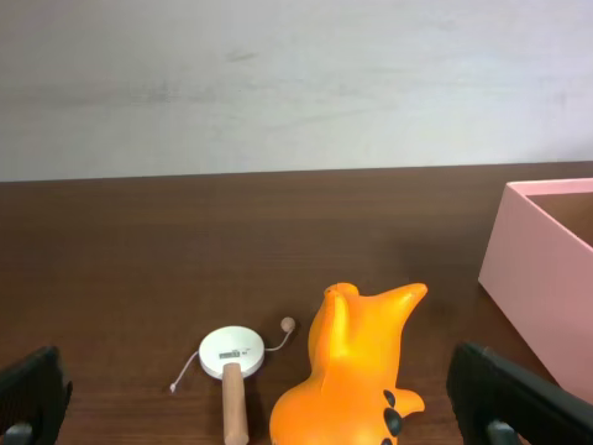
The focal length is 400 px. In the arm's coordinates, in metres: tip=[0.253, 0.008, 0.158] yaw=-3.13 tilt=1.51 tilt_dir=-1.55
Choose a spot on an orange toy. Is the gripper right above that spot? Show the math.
Orange toy: at (347, 407)
Where the gripper would land: below the image
Offset right in the image: about 0.041 m
Offset up in the image: about 0.067 m
Image right, in the arm's axes = (cos(yaw), sin(yaw)) = (cos(-3.13), sin(-3.13)) = (-1.000, -0.012)
Image up, in the arm's axes = (-sin(yaw), cos(yaw)) = (0.012, -1.000)
Move = offset right * image right + offset up * image up = 0.041 * (-1.000, -0.012) + 0.067 * (0.012, -1.000) = (-0.040, -0.067) m
Target = tip + move = (0.253, 0.008) + (-0.040, -0.067) = (0.213, -0.059) m
Distance to move = sqrt((-0.040)^2 + (-0.067)^2) = 0.078 m
Lined up (within 0.02 m)? 0.078 >= 0.02, so no
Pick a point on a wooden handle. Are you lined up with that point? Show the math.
Wooden handle: at (234, 409)
Where the gripper would land: below the image
Offset right in the image: about -0.024 m
Offset up in the image: about 0.097 m
Image right, in the arm's axes = (cos(yaw), sin(yaw)) = (cos(-3.13), sin(-3.13)) = (-1.000, -0.012)
Image up, in the arm's axes = (-sin(yaw), cos(yaw)) = (0.012, -1.000)
Move = offset right * image right + offset up * image up = -0.024 * (-1.000, -0.012) + 0.097 * (0.012, -1.000) = (0.025, -0.097) m
Target = tip + move = (0.253, 0.008) + (0.025, -0.097) = (0.278, -0.089) m
Distance to move = sqrt(0.025^2 + (-0.097)^2) = 0.100 m
Lined up (within 0.02 m)? 0.100 >= 0.02, so no
